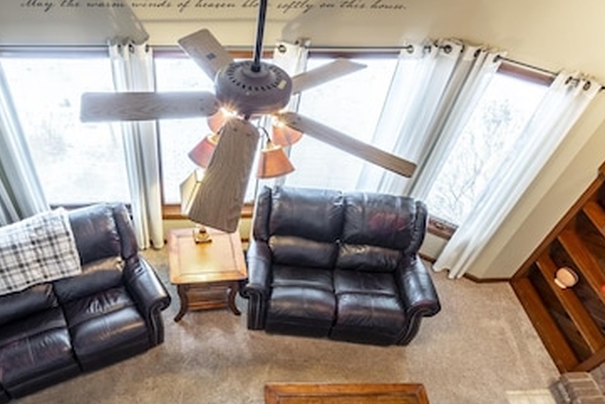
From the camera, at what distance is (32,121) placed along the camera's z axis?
346 cm

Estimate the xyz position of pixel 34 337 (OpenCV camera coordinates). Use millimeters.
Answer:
(-1989, 999, 2830)

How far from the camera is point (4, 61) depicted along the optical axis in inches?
123

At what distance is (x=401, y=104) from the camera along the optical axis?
3970 mm

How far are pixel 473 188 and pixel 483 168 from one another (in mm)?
206

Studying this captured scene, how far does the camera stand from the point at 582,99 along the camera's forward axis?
3468 mm

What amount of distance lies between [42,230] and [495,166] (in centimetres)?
378

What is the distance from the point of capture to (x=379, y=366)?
3.63 meters

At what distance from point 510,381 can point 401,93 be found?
2.52m

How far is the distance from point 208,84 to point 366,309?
2.28 m

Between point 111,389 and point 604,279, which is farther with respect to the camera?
point 604,279

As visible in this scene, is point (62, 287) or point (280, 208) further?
point (280, 208)

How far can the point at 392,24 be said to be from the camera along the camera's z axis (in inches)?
145

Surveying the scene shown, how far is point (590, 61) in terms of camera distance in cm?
343

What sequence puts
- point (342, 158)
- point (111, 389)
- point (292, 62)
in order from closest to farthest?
point (111, 389) → point (292, 62) → point (342, 158)

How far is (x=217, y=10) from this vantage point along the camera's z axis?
3284 millimetres

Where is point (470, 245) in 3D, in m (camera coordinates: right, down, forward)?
(1.49, 0.44, 4.37)

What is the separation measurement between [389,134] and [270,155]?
7.43ft

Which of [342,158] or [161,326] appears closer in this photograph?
[161,326]

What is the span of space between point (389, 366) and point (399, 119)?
6.79 ft

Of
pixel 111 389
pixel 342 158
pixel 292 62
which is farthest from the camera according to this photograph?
pixel 342 158

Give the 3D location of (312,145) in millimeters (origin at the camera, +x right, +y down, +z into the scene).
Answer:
(51, -529, 4410)

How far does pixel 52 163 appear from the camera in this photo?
12.3 feet
